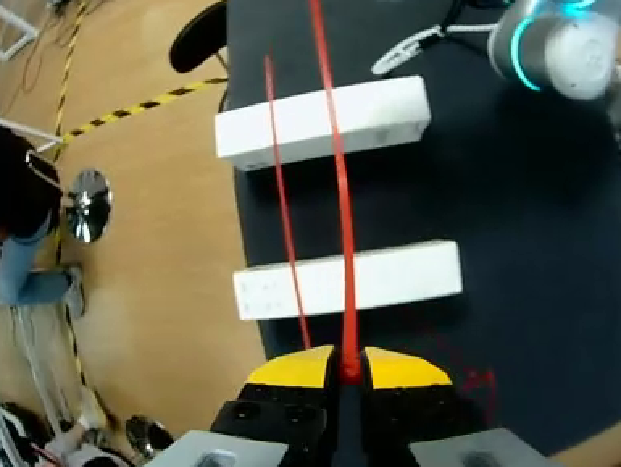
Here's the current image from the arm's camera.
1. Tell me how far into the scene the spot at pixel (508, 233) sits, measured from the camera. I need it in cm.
It's about 47.3 centimetres away.
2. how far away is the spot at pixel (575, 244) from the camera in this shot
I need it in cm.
Close to 45.1 centimetres.
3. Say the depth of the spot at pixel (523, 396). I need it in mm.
It's about 466 millimetres away.
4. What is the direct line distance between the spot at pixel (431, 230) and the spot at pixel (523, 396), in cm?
35.2 centimetres
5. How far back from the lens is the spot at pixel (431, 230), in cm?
49.5 centimetres.
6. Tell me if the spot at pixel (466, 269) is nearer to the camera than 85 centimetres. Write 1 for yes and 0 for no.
1
